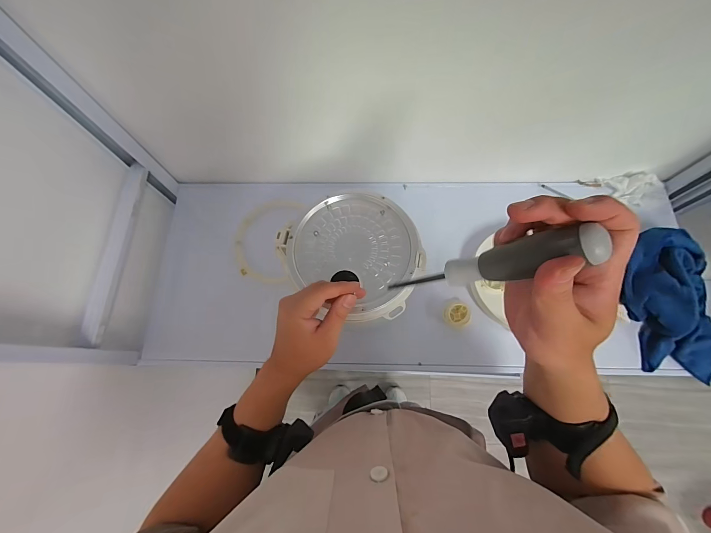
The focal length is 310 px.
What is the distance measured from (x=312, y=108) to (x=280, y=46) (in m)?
0.126

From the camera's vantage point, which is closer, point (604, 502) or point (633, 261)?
point (604, 502)

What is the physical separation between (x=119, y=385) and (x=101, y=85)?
0.535m

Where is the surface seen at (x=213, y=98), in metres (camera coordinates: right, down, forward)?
(-0.277, -0.328, 0.596)

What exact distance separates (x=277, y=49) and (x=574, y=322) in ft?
2.170

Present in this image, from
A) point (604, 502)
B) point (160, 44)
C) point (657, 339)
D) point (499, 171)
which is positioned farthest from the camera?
point (499, 171)

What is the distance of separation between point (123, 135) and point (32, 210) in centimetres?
19.1

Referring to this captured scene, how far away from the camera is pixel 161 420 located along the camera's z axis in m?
0.725

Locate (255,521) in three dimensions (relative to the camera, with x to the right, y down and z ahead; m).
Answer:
(-0.076, 0.195, 0.234)

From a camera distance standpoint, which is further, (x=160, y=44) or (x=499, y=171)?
(x=499, y=171)

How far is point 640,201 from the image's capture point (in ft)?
2.200

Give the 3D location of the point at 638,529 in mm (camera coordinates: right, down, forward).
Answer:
(239, 222, 258)

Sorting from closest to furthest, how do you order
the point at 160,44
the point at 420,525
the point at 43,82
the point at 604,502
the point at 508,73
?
the point at 420,525, the point at 604,502, the point at 43,82, the point at 160,44, the point at 508,73

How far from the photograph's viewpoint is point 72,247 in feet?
1.737

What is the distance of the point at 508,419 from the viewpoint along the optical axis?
0.291 meters

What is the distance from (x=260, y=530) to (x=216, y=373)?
0.721 meters

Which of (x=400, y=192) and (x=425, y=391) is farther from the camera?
(x=425, y=391)

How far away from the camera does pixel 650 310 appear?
556mm

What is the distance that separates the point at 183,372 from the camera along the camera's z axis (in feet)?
2.536

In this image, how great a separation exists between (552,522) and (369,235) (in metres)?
0.346

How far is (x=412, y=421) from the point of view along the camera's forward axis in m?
0.364

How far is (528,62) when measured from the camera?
64.0cm

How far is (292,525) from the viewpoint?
8.76 inches
